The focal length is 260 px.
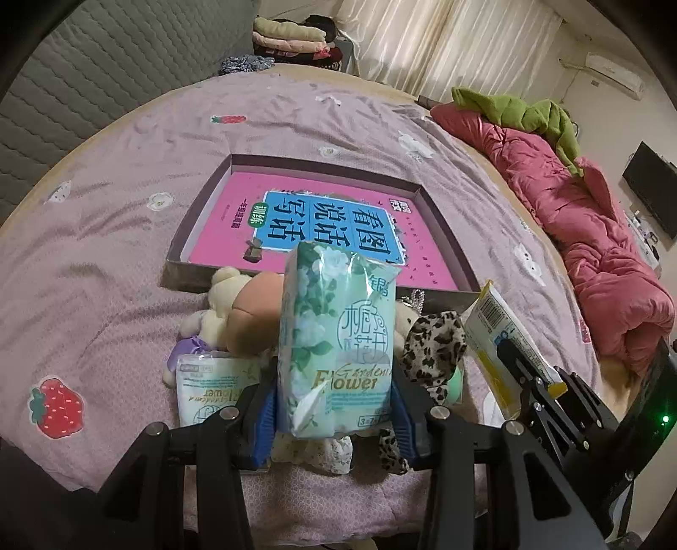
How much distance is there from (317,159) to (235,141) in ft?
0.509

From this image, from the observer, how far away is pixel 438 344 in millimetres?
147

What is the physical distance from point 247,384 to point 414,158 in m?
0.543

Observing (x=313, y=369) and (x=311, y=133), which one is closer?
(x=313, y=369)

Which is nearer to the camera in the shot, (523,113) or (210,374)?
(210,374)

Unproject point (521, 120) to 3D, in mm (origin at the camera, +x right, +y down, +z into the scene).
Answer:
(758, -714, 668)

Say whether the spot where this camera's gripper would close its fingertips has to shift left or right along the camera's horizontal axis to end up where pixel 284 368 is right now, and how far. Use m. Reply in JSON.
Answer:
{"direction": "left", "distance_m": 0.018}

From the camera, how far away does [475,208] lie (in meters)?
0.440

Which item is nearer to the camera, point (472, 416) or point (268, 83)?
point (472, 416)

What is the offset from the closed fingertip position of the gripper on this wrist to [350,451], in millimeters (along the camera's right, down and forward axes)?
(9, 65, 15)

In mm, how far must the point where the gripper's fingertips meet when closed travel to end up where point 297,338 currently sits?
48

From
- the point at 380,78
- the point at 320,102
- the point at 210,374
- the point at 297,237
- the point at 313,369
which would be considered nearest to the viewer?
the point at 313,369

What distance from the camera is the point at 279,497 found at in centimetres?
13.8

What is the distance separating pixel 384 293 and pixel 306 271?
0.108 ft

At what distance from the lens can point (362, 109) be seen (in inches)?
25.21

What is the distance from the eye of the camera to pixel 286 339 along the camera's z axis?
92 millimetres

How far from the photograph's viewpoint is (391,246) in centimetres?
30.4

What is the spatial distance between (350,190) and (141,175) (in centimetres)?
32.4

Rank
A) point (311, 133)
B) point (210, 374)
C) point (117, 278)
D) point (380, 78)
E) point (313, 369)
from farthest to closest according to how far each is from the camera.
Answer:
point (380, 78) > point (311, 133) > point (117, 278) > point (210, 374) > point (313, 369)

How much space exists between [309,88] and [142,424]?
3.151ft

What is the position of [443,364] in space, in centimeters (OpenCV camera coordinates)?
(6.5, 4.1, 14.4)

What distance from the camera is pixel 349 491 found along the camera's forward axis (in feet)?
0.486

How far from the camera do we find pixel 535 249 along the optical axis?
445 millimetres

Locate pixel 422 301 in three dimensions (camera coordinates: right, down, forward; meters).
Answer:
(0.077, 0.005, 0.223)

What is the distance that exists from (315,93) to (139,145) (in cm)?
56.6

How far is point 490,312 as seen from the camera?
0.626 feet

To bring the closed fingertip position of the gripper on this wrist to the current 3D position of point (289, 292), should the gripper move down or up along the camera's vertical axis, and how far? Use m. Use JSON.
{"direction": "up", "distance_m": 0.036}
